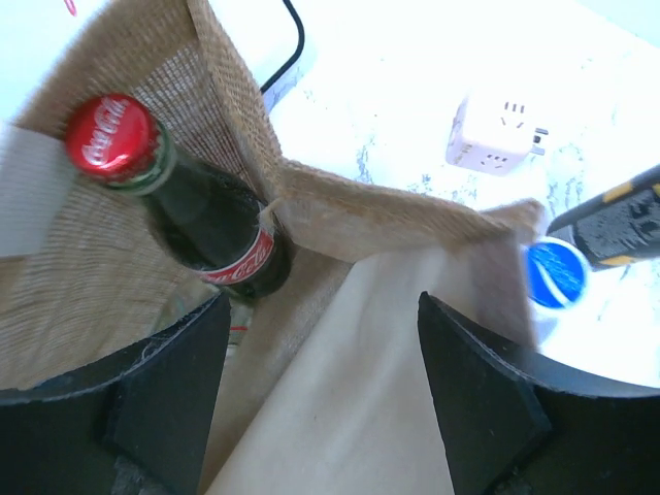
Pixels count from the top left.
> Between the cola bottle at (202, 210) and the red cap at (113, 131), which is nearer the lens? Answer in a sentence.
Between the red cap at (113, 131) and the cola bottle at (202, 210), the one closer to the camera is the red cap.
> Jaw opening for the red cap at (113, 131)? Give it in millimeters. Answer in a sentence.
The width across the red cap at (113, 131) works out to 25 mm.
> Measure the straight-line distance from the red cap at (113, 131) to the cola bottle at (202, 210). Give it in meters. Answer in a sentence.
Measured point to point, the red cap at (113, 131) and the cola bottle at (202, 210) are 0.059 m apart.
